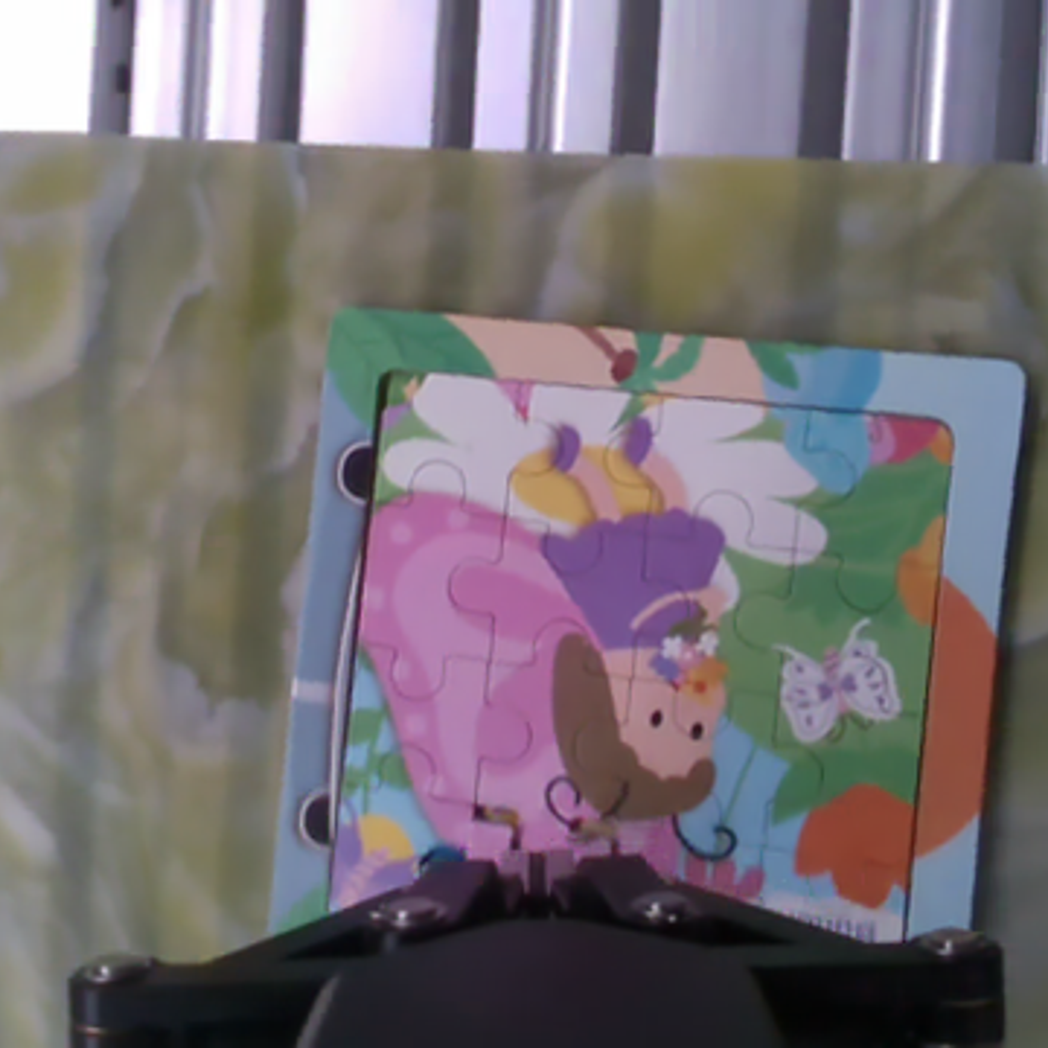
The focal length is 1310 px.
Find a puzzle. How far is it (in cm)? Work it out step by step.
Location: (659, 656)
Endpoints: (331, 607), (990, 660)
Apparent span = √((990 - 331)² + (660 - 607)²) = 661 px
Real span ≈ 14.1 cm
Distance = focal length · real span / apparent span = 1310 · 14.1 / 661 = 27.9 cm
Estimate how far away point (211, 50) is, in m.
0.303
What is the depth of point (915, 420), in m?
0.274
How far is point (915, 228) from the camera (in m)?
0.279
